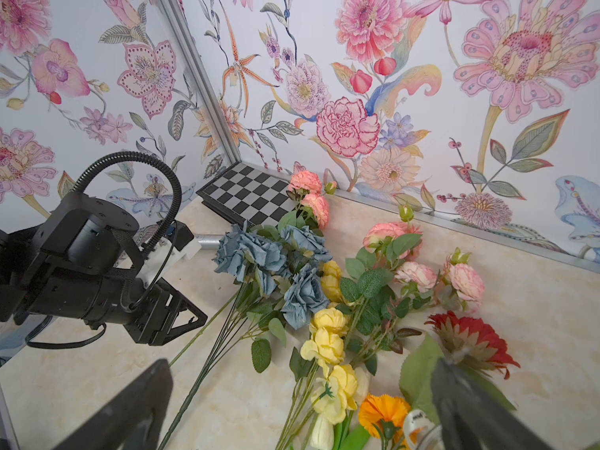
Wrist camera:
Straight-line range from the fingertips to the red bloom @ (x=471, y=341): 33.6 cm.
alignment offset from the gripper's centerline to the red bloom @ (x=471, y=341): Right 21.6 cm, down 18.4 cm.
